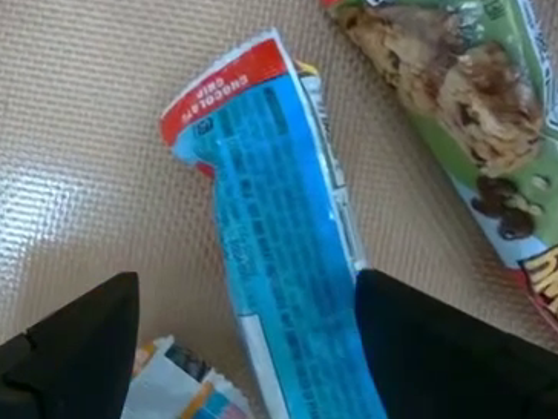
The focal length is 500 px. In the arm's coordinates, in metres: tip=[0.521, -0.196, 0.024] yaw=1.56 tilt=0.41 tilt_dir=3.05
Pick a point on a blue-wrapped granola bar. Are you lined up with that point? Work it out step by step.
Blue-wrapped granola bar: at (287, 237)
Spot straight below the gripper: (249, 293)
Gap right in the image ≈ 0.009 m
Gap up in the image ≈ 0.013 m
Image right, in the arm's axes = (cos(yaw), sin(yaw)) = (cos(1.56), sin(1.56)) = (0.011, 1.000)
Image up, in the arm's axes = (-sin(yaw), cos(yaw)) = (-1.000, 0.011)
Move = gap right * image right + gap up * image up = 0.009 * (0.011, 1.000) + 0.013 * (-1.000, 0.011) = (-0.013, 0.009) m
New position = tip + move = (0.521, -0.196) + (-0.013, 0.009) = (0.508, -0.187) m
Length of the move = sqrt((-0.013)^2 + 0.009^2) = 0.016 m
Lined up (within 0.02 m)? 0.016 < 0.02, so yes
